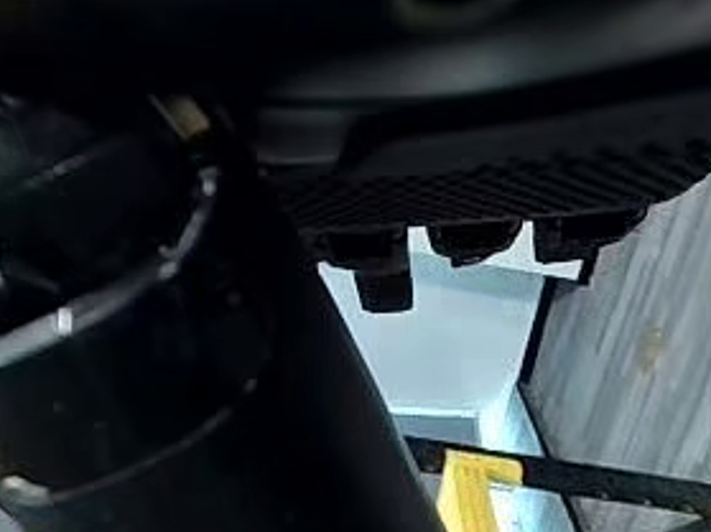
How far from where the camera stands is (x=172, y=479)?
0.061m

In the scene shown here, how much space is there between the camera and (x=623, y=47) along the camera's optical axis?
64 mm

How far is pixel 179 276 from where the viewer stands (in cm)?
6.0

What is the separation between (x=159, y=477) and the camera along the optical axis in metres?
0.061

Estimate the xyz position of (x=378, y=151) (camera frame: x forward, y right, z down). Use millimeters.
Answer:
(74, 2, -10)

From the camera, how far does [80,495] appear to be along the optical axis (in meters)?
0.061

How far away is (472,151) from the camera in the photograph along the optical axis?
7.8 centimetres

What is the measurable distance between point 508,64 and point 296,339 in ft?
0.090

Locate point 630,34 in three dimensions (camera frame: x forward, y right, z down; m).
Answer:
(0.063, 0.021, -0.017)

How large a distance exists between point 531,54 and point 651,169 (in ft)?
0.096

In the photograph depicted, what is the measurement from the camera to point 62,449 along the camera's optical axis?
6.0 cm

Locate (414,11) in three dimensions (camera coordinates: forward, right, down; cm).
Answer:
(5.8, 0.4, -1.7)

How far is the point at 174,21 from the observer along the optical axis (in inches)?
2.20

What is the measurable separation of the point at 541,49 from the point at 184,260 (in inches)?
1.25

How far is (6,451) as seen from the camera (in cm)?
6.2
